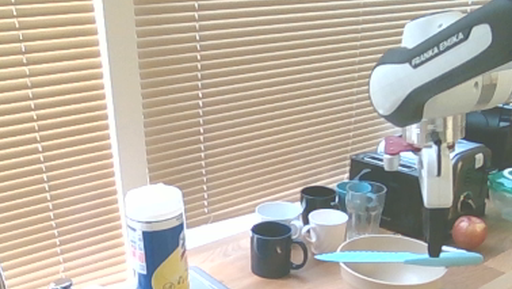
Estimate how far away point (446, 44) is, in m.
0.566
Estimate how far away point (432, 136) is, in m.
0.763
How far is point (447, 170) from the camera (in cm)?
73.5
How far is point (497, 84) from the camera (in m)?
0.659
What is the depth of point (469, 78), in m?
0.569
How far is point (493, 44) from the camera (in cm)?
51.2
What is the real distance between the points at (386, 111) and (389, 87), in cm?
3.3
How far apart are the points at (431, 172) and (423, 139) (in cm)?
6.6
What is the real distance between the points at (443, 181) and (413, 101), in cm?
15.7
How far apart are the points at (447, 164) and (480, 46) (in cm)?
23.5
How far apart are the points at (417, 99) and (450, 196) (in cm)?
17.9
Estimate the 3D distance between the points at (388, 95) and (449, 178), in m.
0.161
